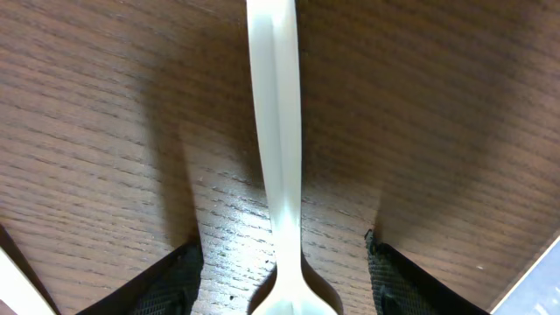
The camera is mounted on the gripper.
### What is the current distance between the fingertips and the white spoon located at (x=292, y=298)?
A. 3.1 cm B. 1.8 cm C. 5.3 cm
B

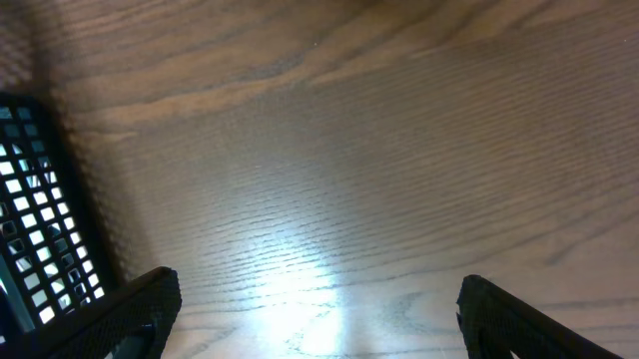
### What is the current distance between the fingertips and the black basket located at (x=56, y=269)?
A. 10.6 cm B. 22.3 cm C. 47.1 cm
B

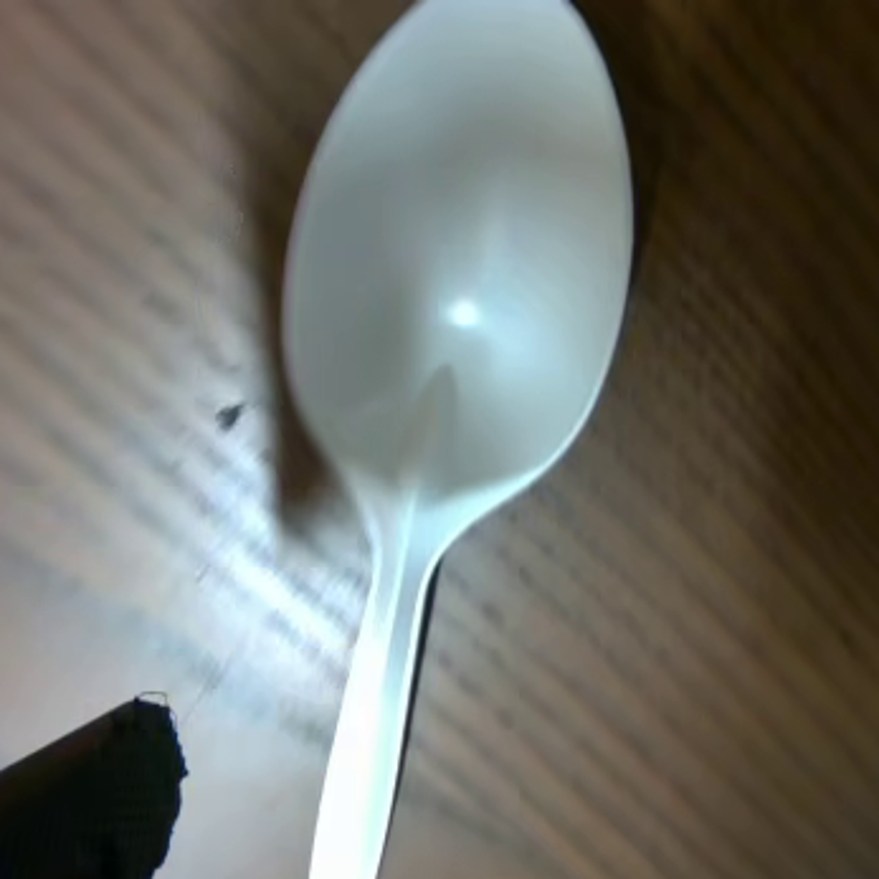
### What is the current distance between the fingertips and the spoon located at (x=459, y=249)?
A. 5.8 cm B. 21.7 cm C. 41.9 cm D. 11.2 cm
A

